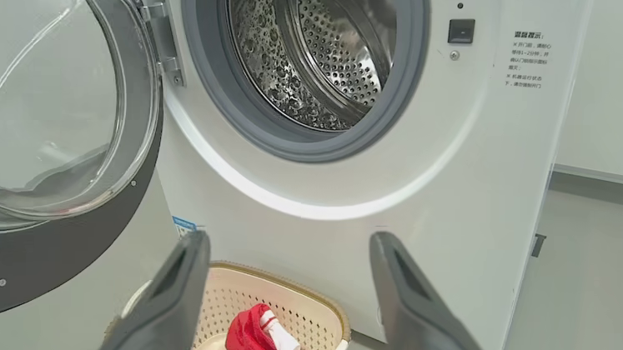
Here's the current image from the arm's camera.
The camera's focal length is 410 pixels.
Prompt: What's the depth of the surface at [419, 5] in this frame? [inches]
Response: Approx. 17.1 in

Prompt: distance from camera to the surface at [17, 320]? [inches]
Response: Approx. 29.0 in

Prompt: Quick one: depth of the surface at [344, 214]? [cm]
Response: Approx. 55.5 cm

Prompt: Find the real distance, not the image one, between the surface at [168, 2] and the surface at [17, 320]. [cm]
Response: Approx. 67.2 cm

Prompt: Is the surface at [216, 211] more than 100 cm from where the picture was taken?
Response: No

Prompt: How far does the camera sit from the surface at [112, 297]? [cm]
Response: Approx. 79.4 cm

